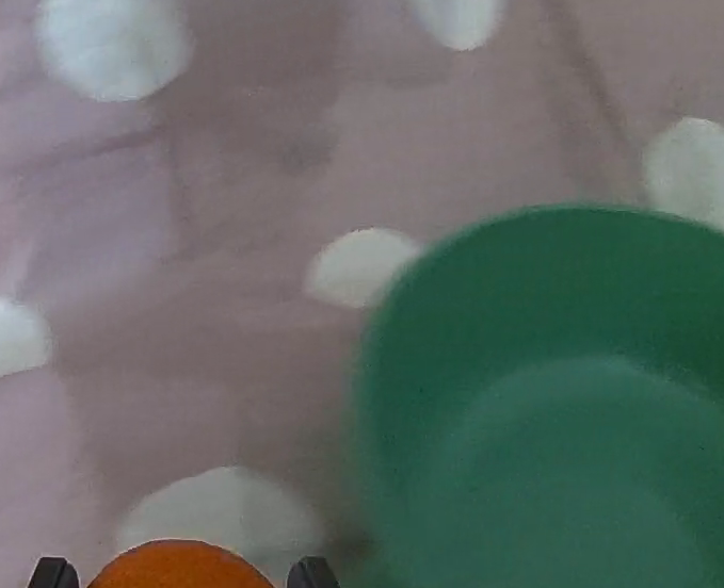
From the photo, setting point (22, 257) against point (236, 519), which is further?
point (22, 257)

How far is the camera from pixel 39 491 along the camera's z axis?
0.718 ft

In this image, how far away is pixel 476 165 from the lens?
0.36 m

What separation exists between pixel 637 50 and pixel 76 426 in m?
0.36

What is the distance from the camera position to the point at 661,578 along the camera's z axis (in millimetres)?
205

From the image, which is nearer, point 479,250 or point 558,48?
point 479,250

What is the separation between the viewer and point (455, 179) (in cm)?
36.5

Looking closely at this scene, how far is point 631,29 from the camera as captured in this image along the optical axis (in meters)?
0.34

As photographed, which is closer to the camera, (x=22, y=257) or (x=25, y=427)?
(x=25, y=427)

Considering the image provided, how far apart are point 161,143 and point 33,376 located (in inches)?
5.17

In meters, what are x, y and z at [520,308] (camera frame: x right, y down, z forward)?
(0.060, 0.004, 0.243)

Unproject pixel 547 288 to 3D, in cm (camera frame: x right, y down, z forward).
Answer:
(7.1, -0.4, 24.5)

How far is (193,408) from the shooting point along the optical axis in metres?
0.25

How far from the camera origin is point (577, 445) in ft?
0.81

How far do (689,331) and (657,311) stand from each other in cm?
1.6

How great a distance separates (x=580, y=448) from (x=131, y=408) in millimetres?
178

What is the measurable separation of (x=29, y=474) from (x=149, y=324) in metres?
0.11

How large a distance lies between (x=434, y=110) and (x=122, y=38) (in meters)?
0.17

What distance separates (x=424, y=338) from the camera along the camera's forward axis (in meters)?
0.23

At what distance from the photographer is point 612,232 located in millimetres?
248

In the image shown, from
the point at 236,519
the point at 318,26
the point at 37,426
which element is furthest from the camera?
the point at 318,26

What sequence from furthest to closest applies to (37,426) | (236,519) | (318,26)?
(318,26) → (37,426) → (236,519)

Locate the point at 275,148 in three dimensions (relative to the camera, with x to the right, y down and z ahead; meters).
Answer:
(-0.043, -0.077, 0.342)
